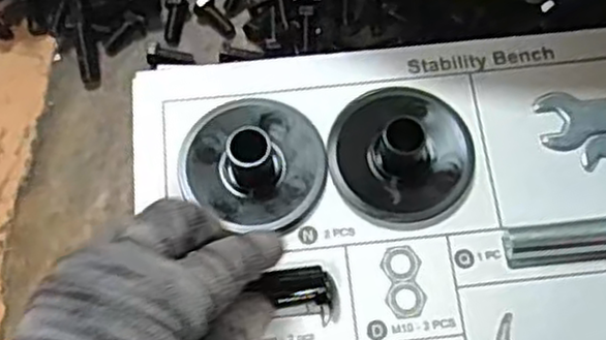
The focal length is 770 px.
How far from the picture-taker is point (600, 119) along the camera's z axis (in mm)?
389

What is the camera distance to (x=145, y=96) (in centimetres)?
40.6

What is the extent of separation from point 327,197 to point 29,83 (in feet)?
0.61

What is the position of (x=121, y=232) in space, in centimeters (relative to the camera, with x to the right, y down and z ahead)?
(-7.0, 2.4, 29.6)

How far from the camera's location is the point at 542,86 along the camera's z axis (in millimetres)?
402

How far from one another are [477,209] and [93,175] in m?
0.20

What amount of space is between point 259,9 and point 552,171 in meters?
0.18

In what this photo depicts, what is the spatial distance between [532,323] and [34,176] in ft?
0.87

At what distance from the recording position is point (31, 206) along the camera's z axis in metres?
0.41

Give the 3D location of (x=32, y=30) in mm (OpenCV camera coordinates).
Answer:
(-155, -80, 447)

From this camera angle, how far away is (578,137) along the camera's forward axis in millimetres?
387

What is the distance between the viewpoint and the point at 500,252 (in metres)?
0.36

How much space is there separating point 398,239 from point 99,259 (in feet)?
0.49

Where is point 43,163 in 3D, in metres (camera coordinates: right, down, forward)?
(-0.139, -0.003, 0.416)

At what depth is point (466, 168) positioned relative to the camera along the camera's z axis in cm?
38.3

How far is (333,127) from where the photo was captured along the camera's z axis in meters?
0.39

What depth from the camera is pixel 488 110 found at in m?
0.40
